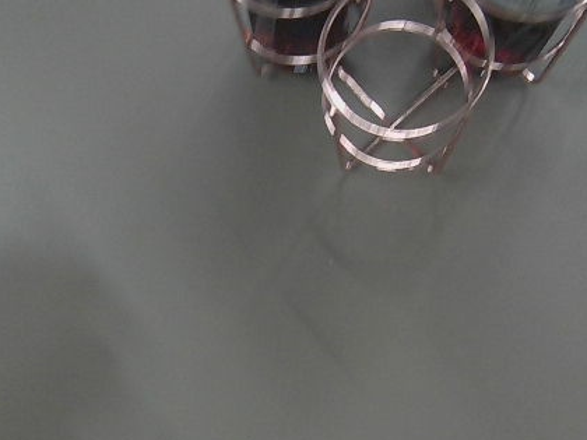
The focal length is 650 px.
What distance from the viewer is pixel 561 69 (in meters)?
0.408

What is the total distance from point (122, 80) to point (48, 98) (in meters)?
0.050

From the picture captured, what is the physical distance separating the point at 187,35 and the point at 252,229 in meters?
0.139

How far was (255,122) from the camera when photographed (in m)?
0.418

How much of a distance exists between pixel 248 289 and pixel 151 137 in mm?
118

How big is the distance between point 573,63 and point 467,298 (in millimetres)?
163

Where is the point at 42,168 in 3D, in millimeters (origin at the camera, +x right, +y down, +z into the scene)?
(-161, -33, 421)

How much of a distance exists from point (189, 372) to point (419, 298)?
0.144 meters

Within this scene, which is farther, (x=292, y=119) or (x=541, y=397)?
(x=292, y=119)

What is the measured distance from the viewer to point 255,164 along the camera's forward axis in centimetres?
41.2

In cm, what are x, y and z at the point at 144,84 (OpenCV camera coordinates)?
(-9.7, -8.8, 43.0)

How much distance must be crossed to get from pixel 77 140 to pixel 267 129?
0.404ft

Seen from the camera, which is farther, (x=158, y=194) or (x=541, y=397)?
(x=158, y=194)

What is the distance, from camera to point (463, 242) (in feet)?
1.282

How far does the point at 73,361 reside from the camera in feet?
1.281

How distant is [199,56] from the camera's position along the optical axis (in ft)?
1.417

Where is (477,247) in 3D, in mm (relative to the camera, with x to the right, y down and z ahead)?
(111, 17, 389)

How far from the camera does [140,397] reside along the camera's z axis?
0.382 m

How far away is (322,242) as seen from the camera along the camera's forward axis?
15.60 inches

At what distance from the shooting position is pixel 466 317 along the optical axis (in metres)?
0.380

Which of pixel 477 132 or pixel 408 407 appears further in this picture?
pixel 477 132

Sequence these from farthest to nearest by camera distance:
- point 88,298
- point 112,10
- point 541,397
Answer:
point 112,10
point 88,298
point 541,397

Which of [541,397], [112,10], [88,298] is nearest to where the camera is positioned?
[541,397]
